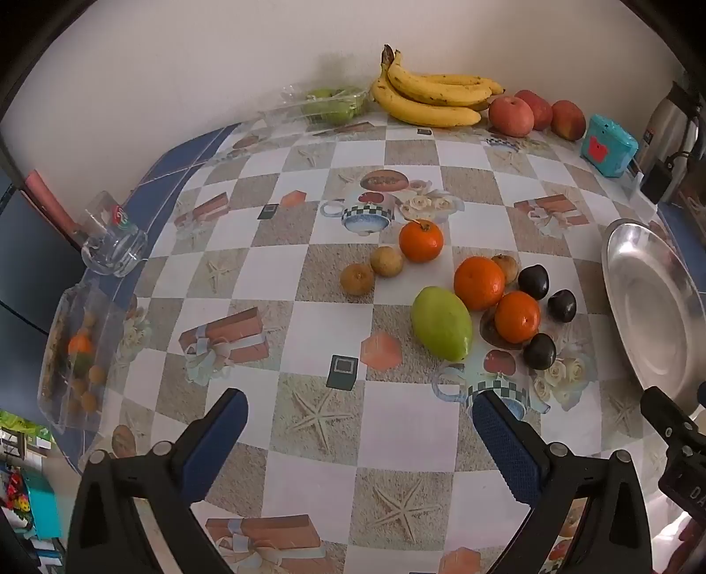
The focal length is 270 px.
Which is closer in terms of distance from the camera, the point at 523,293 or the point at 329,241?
the point at 523,293

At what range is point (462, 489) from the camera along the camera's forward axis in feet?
0.473

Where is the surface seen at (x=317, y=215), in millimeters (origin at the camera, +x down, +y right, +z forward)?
(-99, -41, 267)

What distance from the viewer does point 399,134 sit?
1.043 ft

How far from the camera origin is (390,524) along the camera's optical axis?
14.0cm

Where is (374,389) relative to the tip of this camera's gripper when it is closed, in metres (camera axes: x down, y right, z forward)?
(0.020, 0.012, 0.053)

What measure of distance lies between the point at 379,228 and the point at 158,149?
2.316ft

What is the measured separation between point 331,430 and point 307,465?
32mm

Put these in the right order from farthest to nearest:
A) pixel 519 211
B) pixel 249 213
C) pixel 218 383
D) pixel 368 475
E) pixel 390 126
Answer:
pixel 390 126 → pixel 249 213 → pixel 519 211 → pixel 218 383 → pixel 368 475

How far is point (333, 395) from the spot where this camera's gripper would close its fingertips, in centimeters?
6.4

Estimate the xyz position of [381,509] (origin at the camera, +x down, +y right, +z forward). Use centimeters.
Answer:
(13.3, 1.6, 14.6)

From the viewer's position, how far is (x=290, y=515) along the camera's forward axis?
15.0 cm

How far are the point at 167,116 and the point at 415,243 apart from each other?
2.279ft

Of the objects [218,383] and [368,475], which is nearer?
[368,475]

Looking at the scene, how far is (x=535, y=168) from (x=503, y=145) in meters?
0.060

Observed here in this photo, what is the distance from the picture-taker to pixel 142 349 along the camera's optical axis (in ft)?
0.752

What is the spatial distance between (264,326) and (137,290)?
220 millimetres

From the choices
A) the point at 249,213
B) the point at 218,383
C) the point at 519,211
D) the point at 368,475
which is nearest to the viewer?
the point at 368,475

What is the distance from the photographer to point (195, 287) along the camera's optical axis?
25.2cm

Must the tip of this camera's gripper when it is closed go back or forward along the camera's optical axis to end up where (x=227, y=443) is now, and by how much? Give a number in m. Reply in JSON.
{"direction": "back", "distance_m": 0.049}

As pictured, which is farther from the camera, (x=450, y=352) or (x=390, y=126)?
(x=390, y=126)

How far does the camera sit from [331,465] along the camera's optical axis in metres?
0.165

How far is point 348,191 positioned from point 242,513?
0.323 m

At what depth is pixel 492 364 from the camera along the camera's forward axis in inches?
7.06

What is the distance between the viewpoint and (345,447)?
17.0 cm

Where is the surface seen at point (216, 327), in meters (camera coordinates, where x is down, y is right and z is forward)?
(0.016, -0.129, 0.225)

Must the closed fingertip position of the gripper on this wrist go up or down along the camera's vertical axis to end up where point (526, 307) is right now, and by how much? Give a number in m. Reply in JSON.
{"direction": "up", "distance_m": 0.037}
